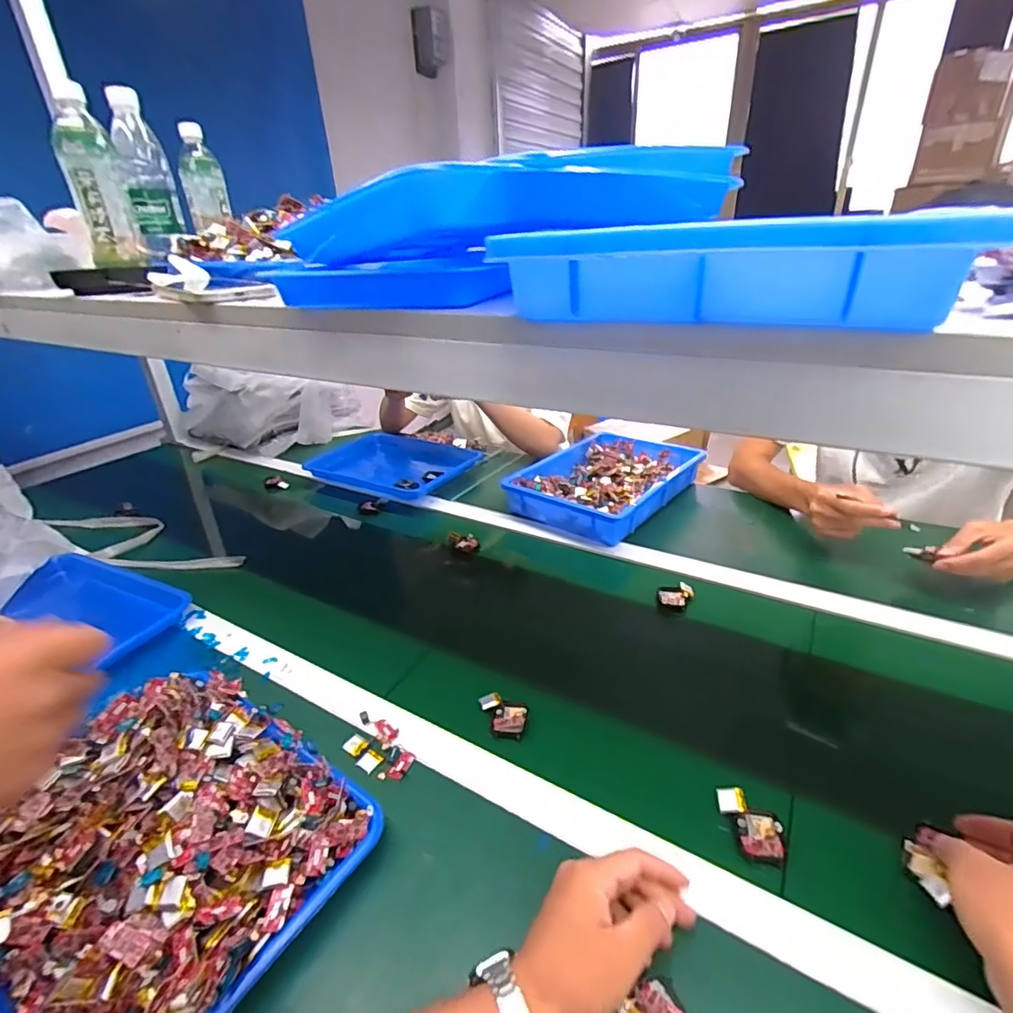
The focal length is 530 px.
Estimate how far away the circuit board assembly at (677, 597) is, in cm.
73.8
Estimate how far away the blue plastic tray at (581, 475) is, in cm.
103.8
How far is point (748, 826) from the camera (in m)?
0.44
